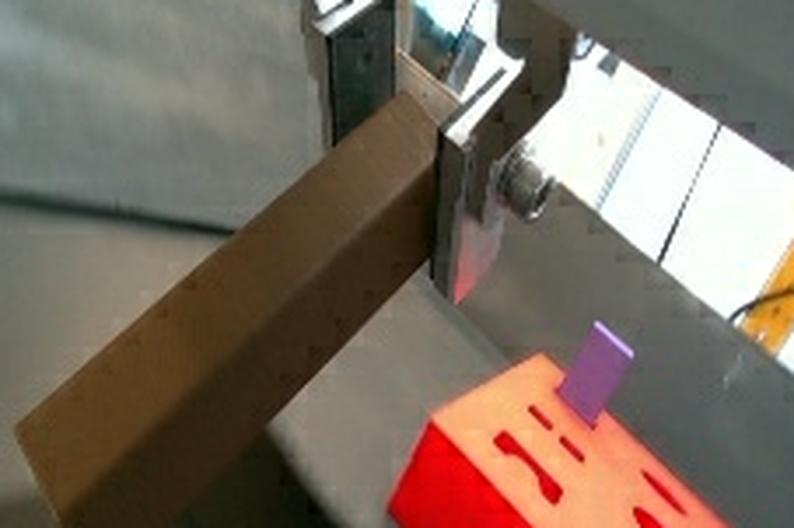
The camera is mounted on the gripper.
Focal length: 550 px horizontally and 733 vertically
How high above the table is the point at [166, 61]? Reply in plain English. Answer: Its height is 7.3 cm.
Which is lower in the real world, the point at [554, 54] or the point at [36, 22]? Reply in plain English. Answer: It's the point at [36, 22].
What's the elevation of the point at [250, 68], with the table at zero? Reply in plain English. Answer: Its height is 8.8 cm.
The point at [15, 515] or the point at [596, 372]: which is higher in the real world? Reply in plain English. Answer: It's the point at [596, 372].
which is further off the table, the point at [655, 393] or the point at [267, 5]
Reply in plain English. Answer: The point at [267, 5] is higher.
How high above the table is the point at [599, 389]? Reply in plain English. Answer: It's 6.8 cm up.
